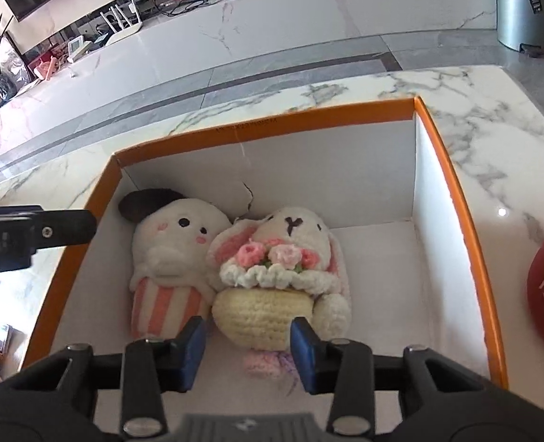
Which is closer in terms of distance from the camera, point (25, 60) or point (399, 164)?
point (399, 164)

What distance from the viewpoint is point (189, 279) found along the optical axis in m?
0.22

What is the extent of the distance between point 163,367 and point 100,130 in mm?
1690

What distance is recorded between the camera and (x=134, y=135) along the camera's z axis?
49.7 cm

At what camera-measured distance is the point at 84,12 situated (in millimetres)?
1509

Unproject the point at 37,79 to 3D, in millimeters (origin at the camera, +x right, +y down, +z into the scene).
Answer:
(-1380, -874, 1660)

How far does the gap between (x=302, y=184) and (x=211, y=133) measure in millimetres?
72

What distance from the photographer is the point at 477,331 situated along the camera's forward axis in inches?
4.54

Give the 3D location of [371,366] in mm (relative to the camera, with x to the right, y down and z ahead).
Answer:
(25, 35, 80)

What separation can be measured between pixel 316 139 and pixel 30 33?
2257 mm

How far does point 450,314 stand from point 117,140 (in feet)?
1.67

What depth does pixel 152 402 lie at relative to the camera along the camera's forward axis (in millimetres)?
61

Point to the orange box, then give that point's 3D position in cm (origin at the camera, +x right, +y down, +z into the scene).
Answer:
(458, 215), at (8.2, -0.3, 14.0)

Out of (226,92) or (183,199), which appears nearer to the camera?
(183,199)

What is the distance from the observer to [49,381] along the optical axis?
2.61 inches

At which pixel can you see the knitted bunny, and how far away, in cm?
(283,267), 18.7 cm

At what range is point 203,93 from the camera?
4.670 ft

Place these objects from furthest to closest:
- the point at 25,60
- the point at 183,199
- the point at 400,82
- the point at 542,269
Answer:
the point at 25,60 → the point at 400,82 → the point at 183,199 → the point at 542,269

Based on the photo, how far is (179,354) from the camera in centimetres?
9.1

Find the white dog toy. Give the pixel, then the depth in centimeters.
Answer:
[169, 248], 22.1 centimeters
